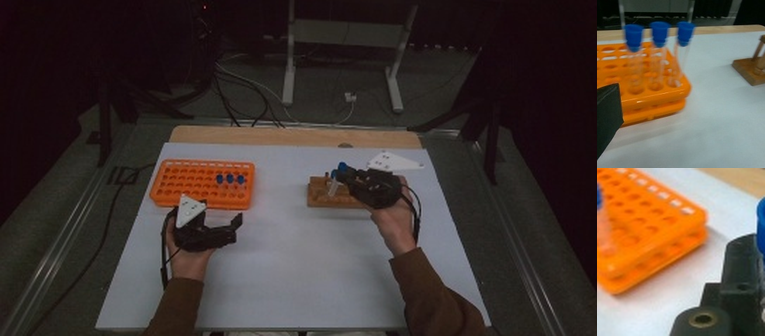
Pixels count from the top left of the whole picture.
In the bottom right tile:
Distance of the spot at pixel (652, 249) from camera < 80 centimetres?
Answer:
Yes.
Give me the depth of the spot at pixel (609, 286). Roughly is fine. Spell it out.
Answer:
Thirty-five centimetres.
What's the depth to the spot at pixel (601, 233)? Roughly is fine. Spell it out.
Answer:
Thirty-two centimetres.
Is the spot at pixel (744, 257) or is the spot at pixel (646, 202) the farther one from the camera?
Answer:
The spot at pixel (646, 202).
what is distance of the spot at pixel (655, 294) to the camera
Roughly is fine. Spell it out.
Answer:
Thirty-six centimetres.
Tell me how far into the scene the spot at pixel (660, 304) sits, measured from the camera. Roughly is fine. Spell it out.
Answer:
Thirty-five centimetres.
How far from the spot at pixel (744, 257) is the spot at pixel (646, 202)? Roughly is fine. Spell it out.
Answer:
Thirty-three centimetres.
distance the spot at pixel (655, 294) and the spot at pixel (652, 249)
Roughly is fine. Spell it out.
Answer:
Five centimetres.
